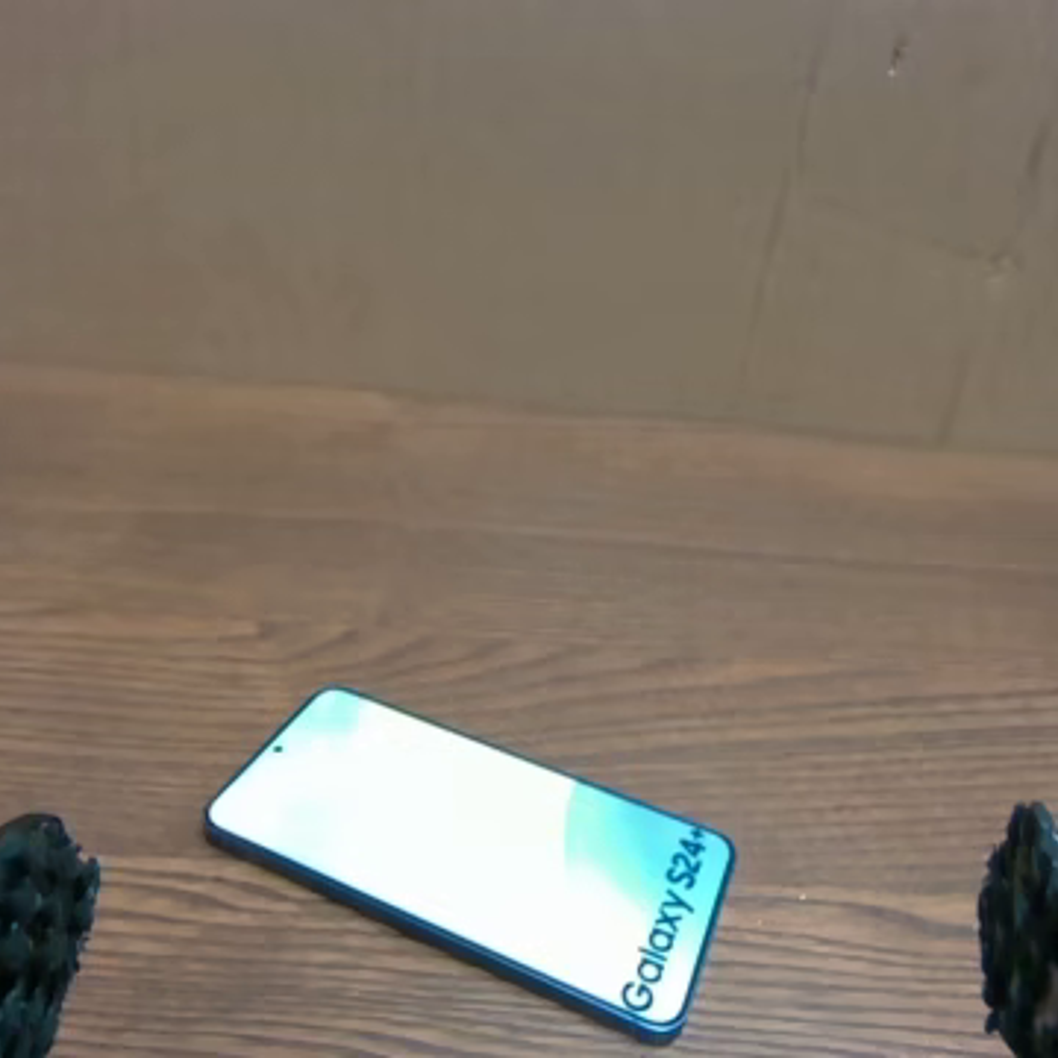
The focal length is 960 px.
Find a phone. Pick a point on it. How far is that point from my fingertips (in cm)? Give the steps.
Where the fingertips would meet: pixel (539, 868), depth ≈ 9.5 cm
Phone: pixel (562, 883), depth ≈ 28.9 cm
Forward = object depth - fingertip depth = 28.9 - 9.5 = 19.4 cm
Right of the fingertips ≈ 0.5 cm
Down from the fingertips ≈ 7.3 cm
Total distance = sqrt(forward^2 + right^2 + down^2) = sqrt(19.4^2 + 0.5^2 + 7.3^2) = 20.7 cm
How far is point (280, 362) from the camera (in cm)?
60.9
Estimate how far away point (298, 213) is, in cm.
56.4
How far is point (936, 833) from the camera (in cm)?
33.5
